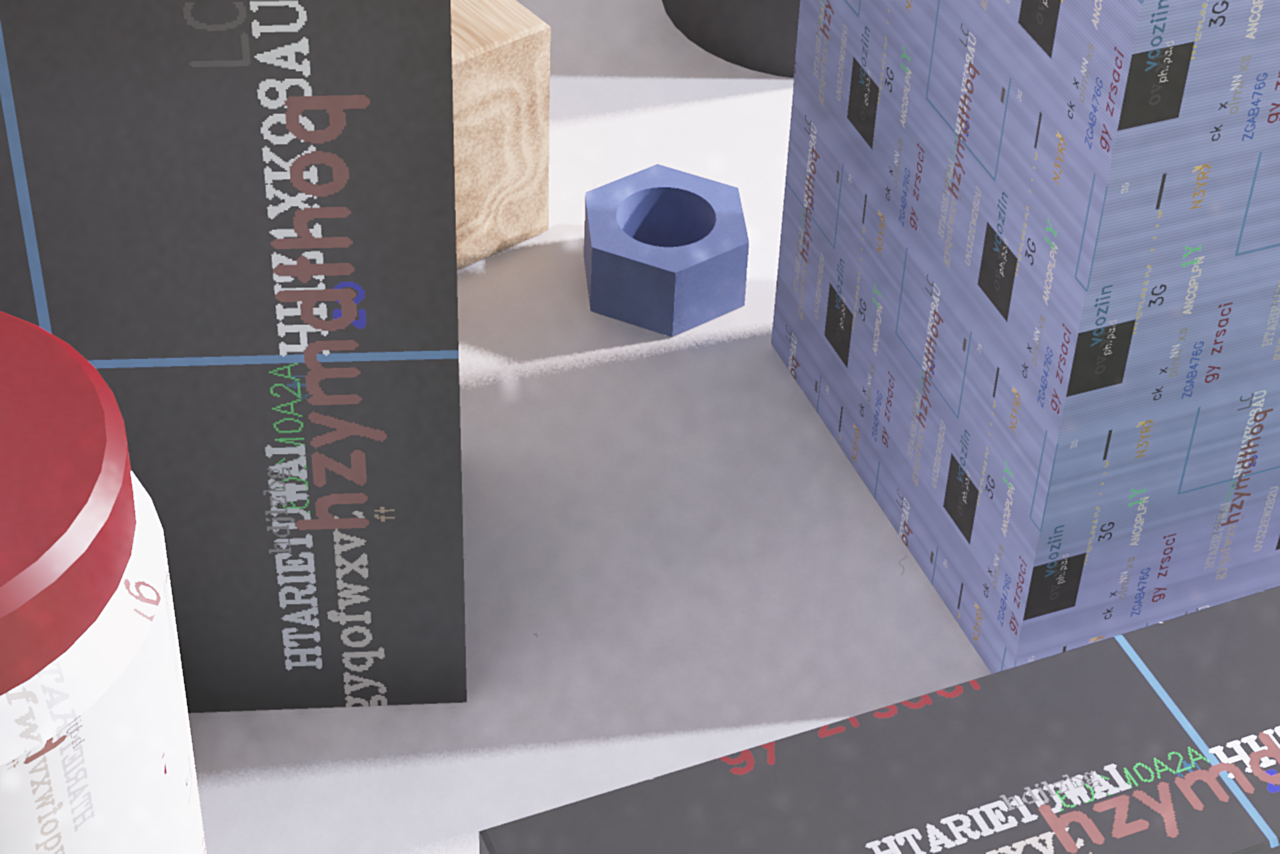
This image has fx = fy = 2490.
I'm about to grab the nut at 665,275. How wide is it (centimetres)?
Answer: Side to side, the width of the nut at 665,275 is about 3.3 centimeters.
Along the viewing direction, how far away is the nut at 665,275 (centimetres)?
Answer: Looking through the camera, the nut at 665,275 is about 49.7 centimeters away.
